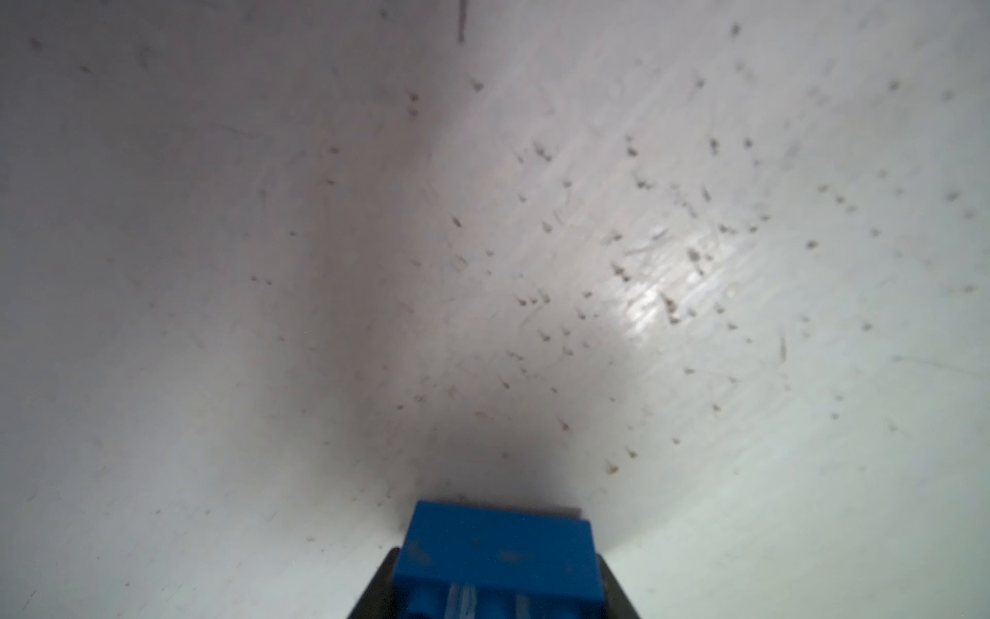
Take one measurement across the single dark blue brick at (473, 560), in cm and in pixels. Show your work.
True span ≈ 4.6 cm
Edge pixels: (396, 560), (596, 560)
Span in pixels = 596 - 396 = 200 px
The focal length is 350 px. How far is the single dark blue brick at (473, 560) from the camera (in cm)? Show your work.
Depth = focal length · true span / span in pixels = 350 · 4.6 / 200 = 8.0 cm
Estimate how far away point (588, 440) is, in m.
0.09
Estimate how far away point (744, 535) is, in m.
0.10
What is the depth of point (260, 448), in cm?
10.2
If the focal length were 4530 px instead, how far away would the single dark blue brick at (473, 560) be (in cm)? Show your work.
Depth = focal length · true span / span in pixels = 4530 · 4.6 / 200 = 104.2 cm
